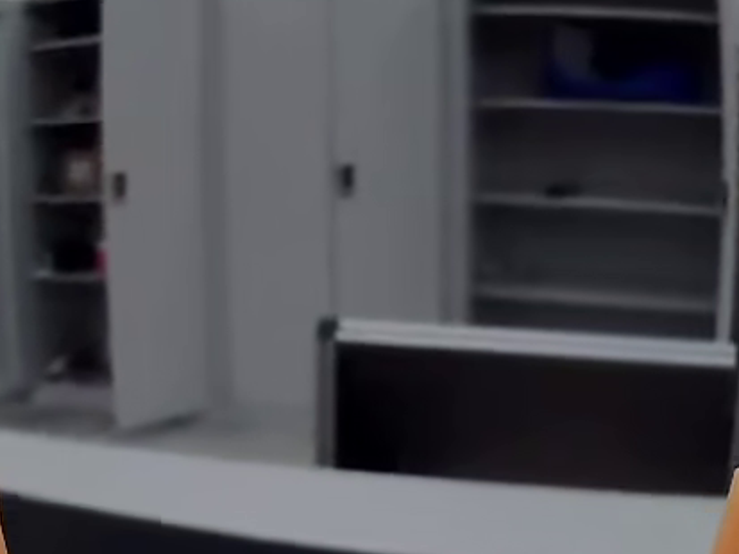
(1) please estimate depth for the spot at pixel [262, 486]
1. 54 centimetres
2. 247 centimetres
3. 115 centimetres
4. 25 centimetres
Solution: 3
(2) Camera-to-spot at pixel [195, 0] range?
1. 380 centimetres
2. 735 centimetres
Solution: 1
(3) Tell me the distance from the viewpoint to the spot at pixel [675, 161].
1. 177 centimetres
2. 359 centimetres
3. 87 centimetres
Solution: 2
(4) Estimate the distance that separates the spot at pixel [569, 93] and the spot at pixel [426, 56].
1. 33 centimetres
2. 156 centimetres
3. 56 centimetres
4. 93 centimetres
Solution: 3
